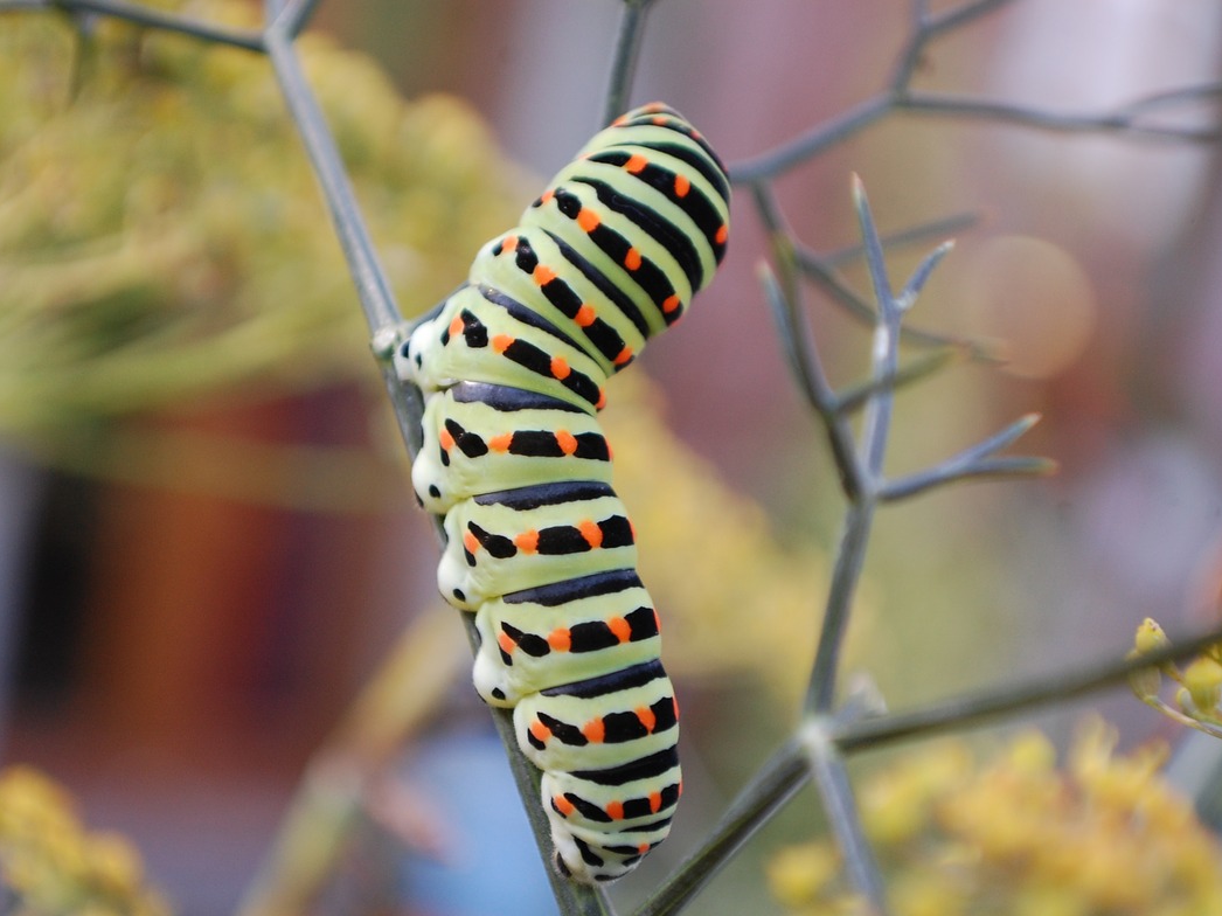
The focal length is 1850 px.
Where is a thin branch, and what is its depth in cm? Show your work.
Pixel: (867, 473)
Edge pixels: (827, 710), (859, 181)
Size in pixels = √((859 - 827)² + (710 - 181)²) = 530 px
Real size ≈ 2.7 cm
Distance from the camera = focal length · real size / size in pixels = 1850 · 2.7 / 530 = 9.4 cm
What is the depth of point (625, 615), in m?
0.113
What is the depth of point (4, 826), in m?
0.121
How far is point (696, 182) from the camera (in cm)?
11.4
